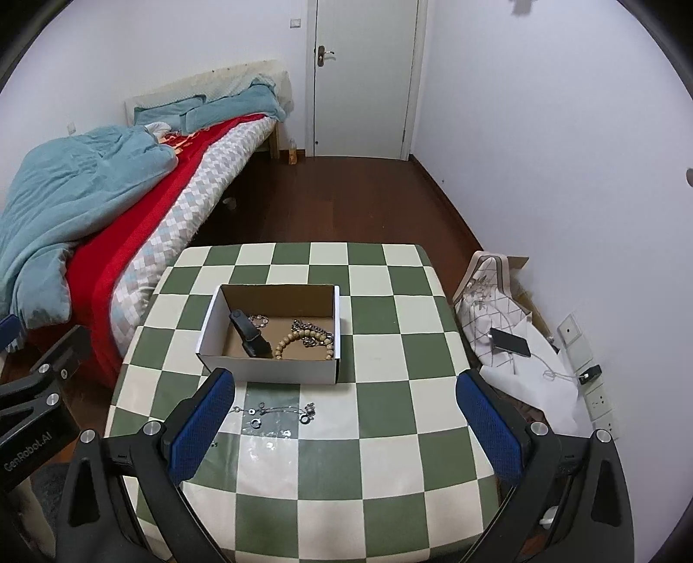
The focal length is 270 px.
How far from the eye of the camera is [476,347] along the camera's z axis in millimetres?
736

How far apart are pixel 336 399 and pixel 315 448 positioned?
7.4 centimetres

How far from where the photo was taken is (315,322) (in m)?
0.42

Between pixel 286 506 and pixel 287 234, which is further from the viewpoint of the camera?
pixel 287 234

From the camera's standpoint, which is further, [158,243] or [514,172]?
[514,172]

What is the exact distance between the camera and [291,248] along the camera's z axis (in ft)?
1.80

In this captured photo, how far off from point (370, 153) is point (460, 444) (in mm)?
2424

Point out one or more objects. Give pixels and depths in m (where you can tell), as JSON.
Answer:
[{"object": "open cardboard box", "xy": [269, 368], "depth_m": 0.316}, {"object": "wooden bead bracelet", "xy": [303, 340]}, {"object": "thinner chain", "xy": [259, 319]}, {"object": "checkered table", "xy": [381, 312], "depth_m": 0.446}]

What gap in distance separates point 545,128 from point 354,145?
70.86 inches

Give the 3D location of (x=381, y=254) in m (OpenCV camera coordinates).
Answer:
(0.078, -0.083, 0.552)

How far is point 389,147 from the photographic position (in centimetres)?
215.7

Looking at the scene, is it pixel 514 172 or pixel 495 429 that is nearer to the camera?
pixel 495 429

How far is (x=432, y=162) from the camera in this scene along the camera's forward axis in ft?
5.88

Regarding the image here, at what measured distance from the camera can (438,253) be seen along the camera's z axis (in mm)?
1316

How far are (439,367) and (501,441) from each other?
13.11 inches

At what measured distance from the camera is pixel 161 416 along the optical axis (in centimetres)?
29.0

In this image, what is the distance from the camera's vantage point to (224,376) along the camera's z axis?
0.315 feet

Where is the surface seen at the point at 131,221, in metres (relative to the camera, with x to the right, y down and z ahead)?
(-0.588, -0.201, 0.543)
